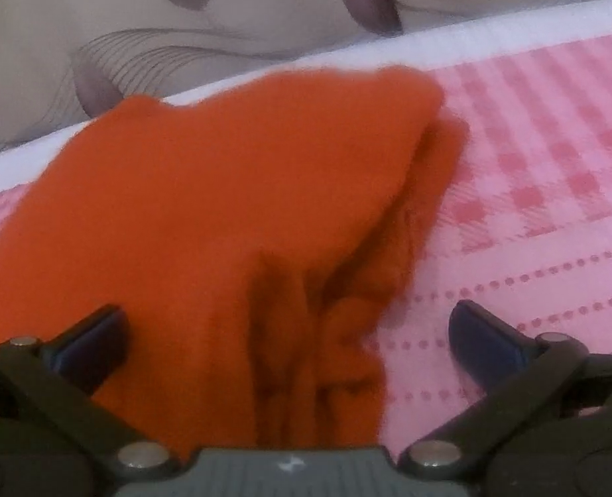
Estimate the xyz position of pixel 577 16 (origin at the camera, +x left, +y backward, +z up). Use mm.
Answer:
(-202, -293, 163)

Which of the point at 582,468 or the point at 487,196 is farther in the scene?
the point at 487,196

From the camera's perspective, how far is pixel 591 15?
288 mm

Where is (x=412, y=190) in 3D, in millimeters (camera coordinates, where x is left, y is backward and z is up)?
(-42, -191, 22)

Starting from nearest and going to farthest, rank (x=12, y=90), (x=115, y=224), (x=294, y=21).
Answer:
(x=115, y=224) → (x=294, y=21) → (x=12, y=90)

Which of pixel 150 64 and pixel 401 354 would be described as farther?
pixel 150 64

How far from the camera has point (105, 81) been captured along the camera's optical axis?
42.4 centimetres

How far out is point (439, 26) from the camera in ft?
1.112

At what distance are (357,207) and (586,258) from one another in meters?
0.083

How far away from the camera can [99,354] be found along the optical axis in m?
0.106

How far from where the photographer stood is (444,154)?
0.211 metres

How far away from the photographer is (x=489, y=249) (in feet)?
0.560

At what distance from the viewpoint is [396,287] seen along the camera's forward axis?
159mm

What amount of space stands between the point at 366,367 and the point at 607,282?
85 mm

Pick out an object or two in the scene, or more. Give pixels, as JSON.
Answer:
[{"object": "garment", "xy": [216, 200]}]

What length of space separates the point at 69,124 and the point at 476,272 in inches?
17.30

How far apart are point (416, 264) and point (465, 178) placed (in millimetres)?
55

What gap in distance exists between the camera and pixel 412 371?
142 millimetres
